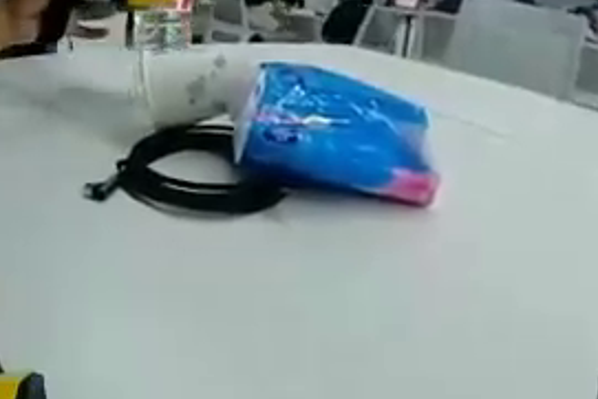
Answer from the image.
(1) Quick one: the paper cup at 188,87 or the blue plastic packet, which is farther out from the camera?
a. the blue plastic packet
b. the paper cup
Solution: b
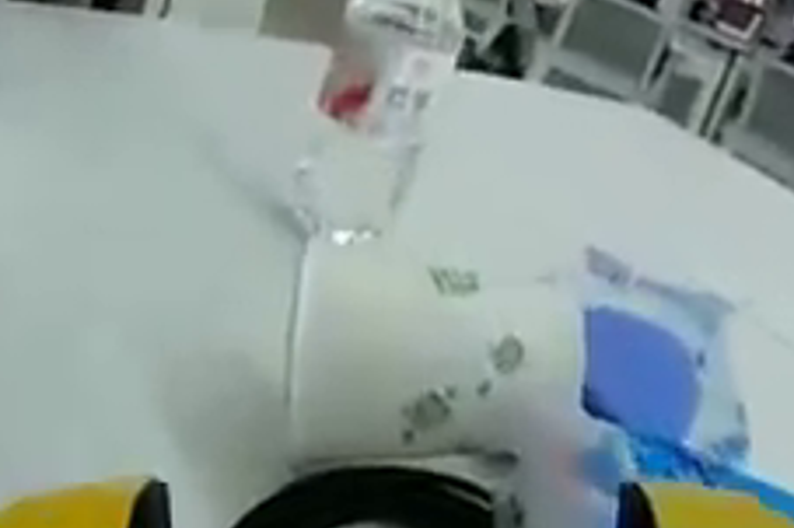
(2) Quick one: the bottle or the paper cup, which is farther out from the camera?
a. the bottle
b. the paper cup
Solution: a
